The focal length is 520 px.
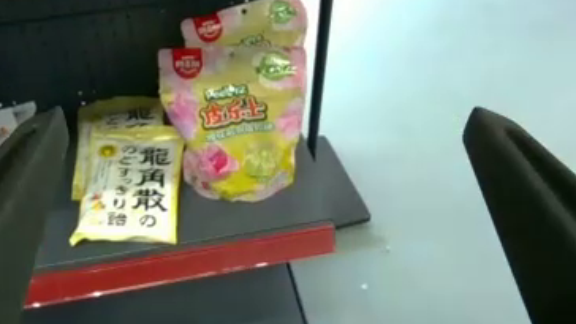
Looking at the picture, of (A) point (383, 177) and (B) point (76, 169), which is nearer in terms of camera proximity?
(B) point (76, 169)

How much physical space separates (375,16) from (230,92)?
1.427 m

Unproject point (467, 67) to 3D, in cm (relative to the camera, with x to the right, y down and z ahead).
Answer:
(58.6, -31.4, 179.3)

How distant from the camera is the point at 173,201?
2.175 ft

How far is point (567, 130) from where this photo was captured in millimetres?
1682

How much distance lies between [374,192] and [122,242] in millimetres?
922

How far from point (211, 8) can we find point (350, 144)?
2.852 ft

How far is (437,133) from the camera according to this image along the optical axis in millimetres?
1602

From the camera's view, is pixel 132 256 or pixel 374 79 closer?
pixel 132 256

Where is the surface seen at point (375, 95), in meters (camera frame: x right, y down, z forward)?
(0.270, -0.208, 1.668)

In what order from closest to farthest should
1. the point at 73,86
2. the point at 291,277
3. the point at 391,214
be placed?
the point at 73,86 < the point at 291,277 < the point at 391,214

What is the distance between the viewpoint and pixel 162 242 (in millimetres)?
634

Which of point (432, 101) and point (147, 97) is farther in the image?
point (432, 101)

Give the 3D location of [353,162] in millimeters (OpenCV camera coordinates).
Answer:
(180, 0, 1498)

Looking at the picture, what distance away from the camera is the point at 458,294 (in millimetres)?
1285

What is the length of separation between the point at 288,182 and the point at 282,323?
1.337 feet

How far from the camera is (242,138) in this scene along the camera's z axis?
2.078 feet

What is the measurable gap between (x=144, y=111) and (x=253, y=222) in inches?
9.88

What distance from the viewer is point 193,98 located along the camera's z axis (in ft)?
1.974

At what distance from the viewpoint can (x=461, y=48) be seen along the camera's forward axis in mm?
1843

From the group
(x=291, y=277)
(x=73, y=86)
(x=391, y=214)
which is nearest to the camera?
(x=73, y=86)

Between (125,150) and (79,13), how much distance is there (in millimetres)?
200

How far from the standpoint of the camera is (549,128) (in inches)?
65.81
